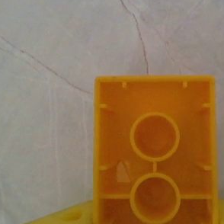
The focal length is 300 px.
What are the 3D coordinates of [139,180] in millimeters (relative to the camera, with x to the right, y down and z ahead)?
(7, 17, 76)

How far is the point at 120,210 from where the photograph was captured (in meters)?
0.083

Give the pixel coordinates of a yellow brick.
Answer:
(154, 163)

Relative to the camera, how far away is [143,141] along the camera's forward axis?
8.2cm

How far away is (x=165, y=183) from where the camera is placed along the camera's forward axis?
0.080 metres

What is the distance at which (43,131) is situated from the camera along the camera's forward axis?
10.8 cm

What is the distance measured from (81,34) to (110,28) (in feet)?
0.035

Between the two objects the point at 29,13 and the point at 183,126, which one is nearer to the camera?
the point at 183,126

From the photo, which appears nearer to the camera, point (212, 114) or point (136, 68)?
point (212, 114)

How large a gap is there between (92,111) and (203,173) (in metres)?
0.044

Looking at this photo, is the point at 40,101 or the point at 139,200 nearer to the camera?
the point at 139,200

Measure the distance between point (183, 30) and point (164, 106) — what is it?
0.115 ft

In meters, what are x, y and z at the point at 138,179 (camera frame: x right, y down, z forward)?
(0.007, 0.017, 0.077)

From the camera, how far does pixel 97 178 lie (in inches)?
3.10

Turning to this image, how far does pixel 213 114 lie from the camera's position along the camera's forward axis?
0.248 feet

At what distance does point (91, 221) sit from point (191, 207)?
26 millimetres

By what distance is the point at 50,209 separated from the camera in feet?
0.344

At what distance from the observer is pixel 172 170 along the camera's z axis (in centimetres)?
8.1
